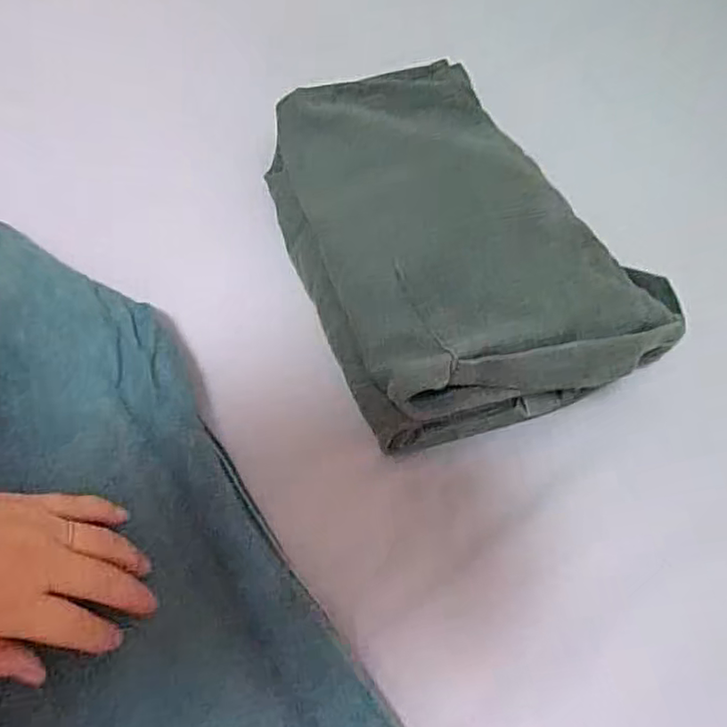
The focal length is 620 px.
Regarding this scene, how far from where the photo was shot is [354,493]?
1.487 ft

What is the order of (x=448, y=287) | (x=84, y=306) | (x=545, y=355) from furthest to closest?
(x=84, y=306) > (x=448, y=287) > (x=545, y=355)

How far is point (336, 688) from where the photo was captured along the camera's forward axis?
38.0 cm

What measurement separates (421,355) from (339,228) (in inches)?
5.27

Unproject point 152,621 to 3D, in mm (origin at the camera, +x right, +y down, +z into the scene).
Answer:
(-134, 164, 392)

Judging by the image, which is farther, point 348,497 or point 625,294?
point 348,497

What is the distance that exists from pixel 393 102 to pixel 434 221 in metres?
0.147

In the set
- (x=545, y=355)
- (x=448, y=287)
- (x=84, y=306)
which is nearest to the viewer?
(x=545, y=355)

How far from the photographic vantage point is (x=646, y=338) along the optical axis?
377 mm

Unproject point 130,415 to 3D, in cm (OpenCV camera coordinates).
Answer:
(-15.8, 3.5, 41.8)

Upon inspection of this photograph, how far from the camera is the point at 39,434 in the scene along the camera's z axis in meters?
0.408

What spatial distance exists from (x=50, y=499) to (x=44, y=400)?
0.076 m

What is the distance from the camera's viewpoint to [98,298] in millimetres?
458

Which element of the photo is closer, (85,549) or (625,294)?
(85,549)

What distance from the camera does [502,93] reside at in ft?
3.640

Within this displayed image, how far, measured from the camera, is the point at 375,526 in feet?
1.445

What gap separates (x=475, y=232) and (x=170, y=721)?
1.197 ft

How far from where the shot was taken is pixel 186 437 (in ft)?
1.369

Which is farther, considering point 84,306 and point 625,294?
point 84,306

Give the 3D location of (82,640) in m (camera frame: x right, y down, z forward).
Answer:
(-0.157, 0.154, 0.343)

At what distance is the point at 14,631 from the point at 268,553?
14.9 cm

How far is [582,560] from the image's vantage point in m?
0.424

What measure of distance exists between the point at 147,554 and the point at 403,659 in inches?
7.12
